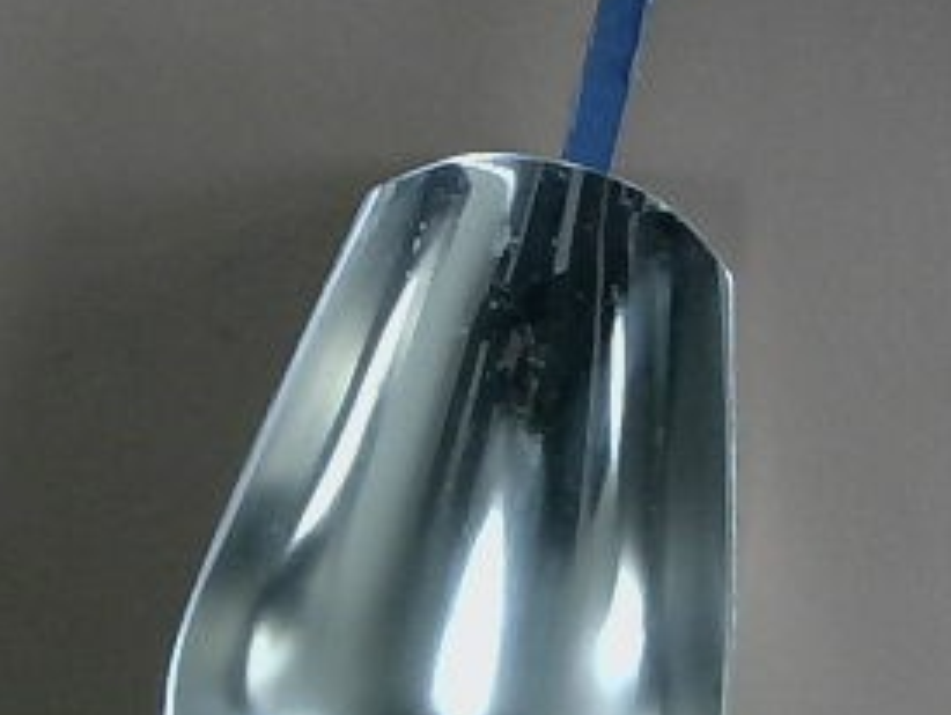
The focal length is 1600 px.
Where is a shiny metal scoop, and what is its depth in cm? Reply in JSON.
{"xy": [456, 629], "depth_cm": 29.2}
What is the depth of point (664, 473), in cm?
30.4
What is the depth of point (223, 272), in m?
0.320
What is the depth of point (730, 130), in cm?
31.8
